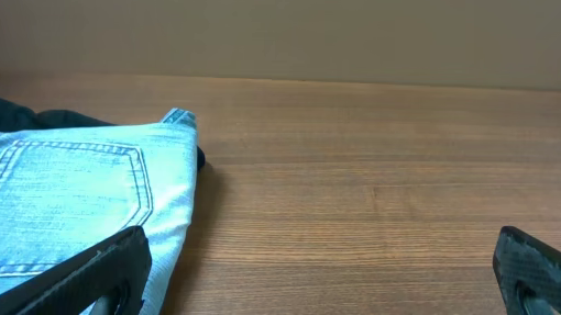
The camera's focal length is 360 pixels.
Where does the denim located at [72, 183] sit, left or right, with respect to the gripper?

Easy: left.

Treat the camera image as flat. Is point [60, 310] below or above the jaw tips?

In the camera image, point [60, 310] is below the jaw tips.

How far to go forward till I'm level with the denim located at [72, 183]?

That'd be 0.155 meters.

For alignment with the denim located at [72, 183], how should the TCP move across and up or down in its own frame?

The gripper should go 0.198 meters to the left and 0.096 meters down.

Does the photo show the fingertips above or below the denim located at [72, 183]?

In the photo, the fingertips are below the denim located at [72, 183].

